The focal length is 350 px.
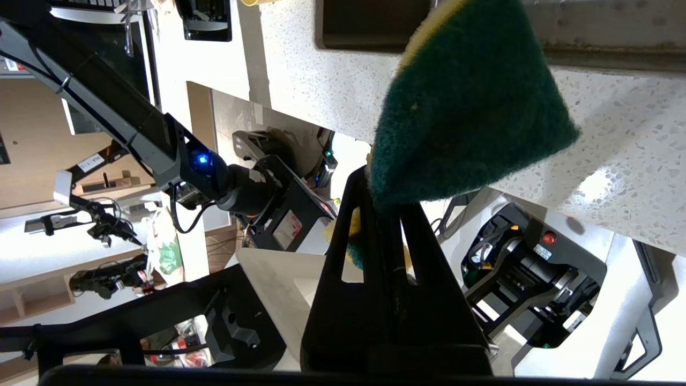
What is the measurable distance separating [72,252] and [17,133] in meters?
1.135

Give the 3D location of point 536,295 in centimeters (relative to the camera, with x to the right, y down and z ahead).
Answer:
(50.7, 26.4, 89.1)

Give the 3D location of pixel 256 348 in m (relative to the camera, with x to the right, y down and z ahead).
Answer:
(-0.064, 0.114, 0.254)

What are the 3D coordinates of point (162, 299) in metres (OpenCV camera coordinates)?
(-0.141, 0.082, 0.267)

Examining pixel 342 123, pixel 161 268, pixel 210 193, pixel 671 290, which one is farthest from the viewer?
pixel 161 268

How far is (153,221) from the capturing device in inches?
65.03

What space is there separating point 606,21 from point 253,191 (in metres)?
0.539

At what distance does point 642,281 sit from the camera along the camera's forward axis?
2.414ft

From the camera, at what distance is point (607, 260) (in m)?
0.764

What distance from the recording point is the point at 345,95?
1.405ft

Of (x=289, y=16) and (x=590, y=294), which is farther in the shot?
(x=590, y=294)

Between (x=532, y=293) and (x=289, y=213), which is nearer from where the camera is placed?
(x=289, y=213)

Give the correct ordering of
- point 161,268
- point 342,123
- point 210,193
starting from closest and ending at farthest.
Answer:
point 342,123
point 210,193
point 161,268

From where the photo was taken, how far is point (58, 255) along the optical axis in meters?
3.104

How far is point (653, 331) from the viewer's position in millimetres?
772

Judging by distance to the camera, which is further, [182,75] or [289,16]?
[182,75]

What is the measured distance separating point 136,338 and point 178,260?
1495 millimetres

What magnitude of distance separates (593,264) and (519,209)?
20.7 cm

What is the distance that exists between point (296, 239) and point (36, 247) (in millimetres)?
3554

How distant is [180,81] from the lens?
3.663ft

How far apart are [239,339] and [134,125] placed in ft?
1.099

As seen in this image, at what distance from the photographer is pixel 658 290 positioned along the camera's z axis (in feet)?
2.410

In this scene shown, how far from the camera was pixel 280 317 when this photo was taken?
0.898 feet
